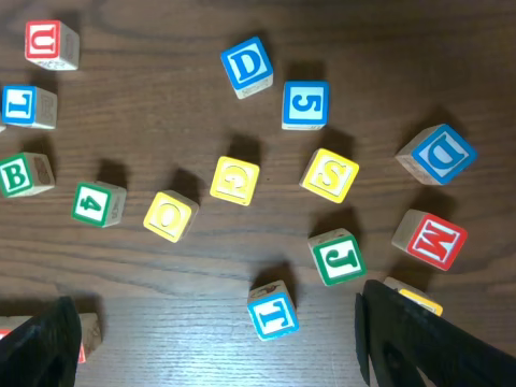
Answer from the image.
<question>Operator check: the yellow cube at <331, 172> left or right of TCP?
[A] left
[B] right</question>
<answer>B</answer>
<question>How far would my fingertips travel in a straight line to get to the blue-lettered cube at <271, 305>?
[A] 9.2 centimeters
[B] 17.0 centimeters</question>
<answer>B</answer>
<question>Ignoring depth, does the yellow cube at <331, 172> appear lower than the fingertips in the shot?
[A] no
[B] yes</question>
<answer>A</answer>
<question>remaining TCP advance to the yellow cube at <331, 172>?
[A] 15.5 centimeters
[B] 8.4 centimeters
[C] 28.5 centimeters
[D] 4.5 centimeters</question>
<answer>A</answer>
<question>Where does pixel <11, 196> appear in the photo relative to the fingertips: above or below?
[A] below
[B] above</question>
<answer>B</answer>
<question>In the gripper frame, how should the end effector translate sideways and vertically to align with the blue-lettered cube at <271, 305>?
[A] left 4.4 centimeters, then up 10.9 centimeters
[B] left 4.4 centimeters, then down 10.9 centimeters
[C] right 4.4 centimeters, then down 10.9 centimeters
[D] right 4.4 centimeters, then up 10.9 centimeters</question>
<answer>C</answer>
